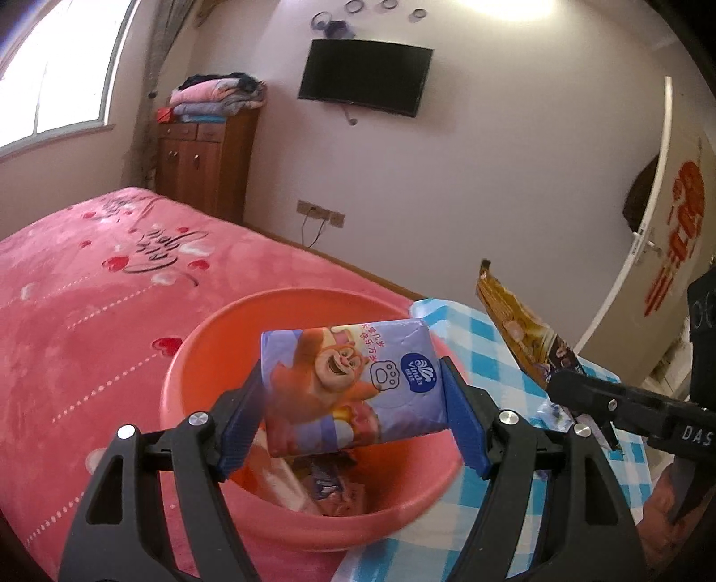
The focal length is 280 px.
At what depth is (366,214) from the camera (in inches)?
62.39

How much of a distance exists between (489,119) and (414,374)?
1.495 meters

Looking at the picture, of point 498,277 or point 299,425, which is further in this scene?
point 498,277

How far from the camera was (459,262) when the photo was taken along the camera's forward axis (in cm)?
148.6

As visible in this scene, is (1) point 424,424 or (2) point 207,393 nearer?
(1) point 424,424

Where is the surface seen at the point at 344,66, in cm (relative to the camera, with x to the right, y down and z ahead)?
(-5.2, -125.2, 114.3)

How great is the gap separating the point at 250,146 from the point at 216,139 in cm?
29.1

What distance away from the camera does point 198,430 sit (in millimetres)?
65

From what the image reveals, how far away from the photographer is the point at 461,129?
1165mm

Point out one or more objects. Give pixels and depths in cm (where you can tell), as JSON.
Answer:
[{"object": "orange basin", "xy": [215, 358], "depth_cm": 19.2}, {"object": "pink bed", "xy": [90, 278]}]

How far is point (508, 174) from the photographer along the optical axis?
1.168 metres

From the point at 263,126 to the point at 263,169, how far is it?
1.049ft

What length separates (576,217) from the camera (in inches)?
42.70

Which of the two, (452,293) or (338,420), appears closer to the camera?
(338,420)

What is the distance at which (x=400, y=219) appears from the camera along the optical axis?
1.518 m

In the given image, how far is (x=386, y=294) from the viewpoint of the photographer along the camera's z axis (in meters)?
0.743

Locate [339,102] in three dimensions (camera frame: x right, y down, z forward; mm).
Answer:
(-83, -1063, 1276)

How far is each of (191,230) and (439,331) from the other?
78.5cm
